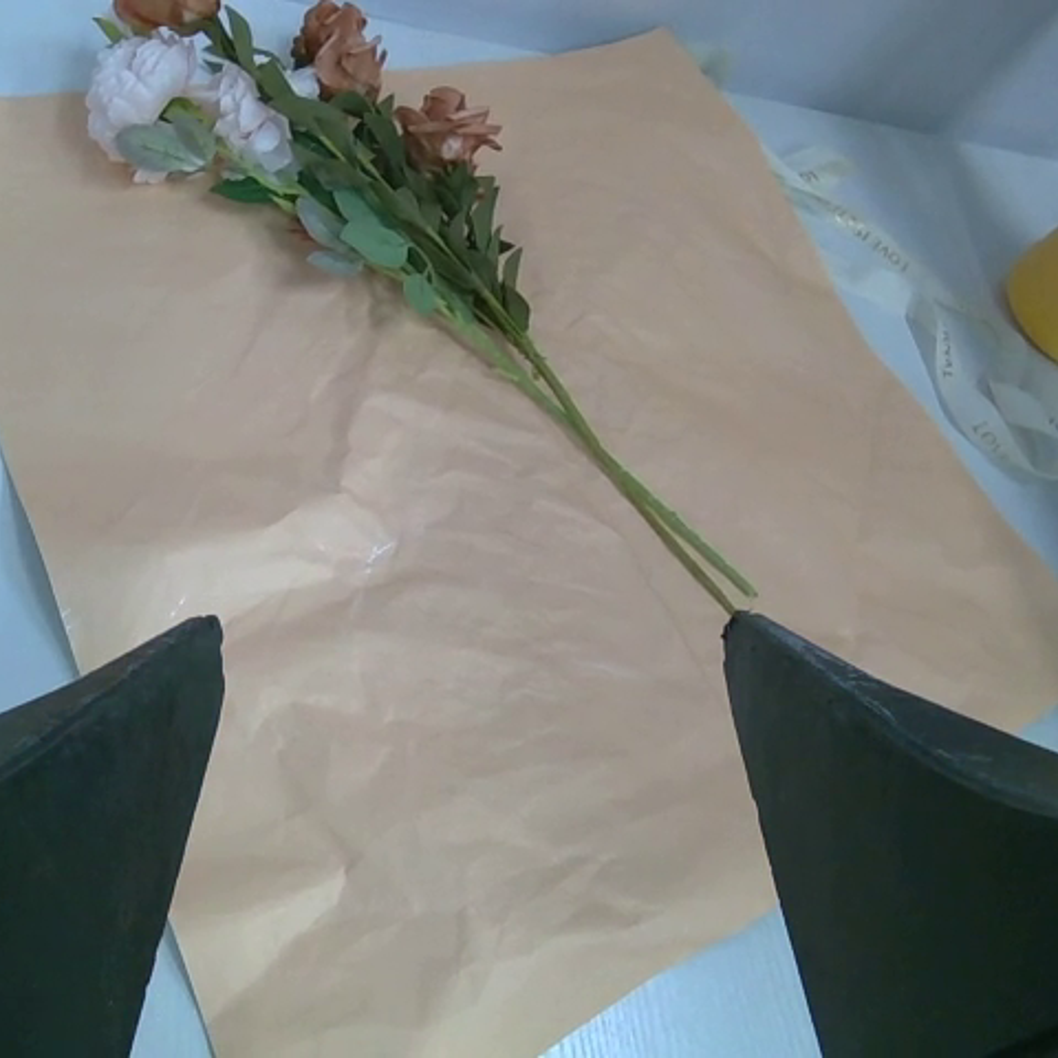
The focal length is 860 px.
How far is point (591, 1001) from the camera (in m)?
0.351
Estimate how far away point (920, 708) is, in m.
0.100
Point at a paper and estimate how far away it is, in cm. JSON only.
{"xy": [479, 816], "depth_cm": 36.8}
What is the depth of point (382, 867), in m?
0.346
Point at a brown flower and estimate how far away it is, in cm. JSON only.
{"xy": [444, 133], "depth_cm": 45.9}
